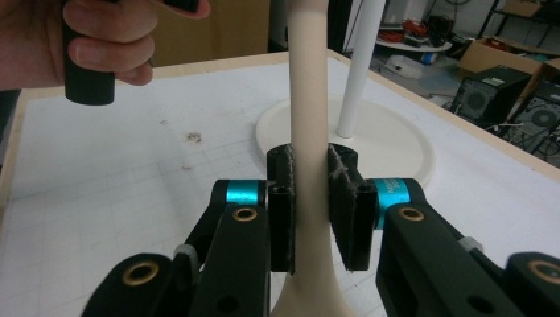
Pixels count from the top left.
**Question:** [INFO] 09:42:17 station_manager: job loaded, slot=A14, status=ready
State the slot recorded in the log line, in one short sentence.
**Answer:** The slot recorded is A14.

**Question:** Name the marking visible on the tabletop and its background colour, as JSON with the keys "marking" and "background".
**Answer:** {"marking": "faint grid lines", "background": "white"}

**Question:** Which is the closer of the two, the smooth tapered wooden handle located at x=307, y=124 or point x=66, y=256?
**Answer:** The closer one is the smooth tapered wooden handle located at x=307, y=124.

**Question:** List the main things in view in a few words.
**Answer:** Black gripper, beige rod, white round base with pole, hand, table

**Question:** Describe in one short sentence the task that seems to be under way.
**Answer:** A gripper is grasping an upright beige rod above a white table.

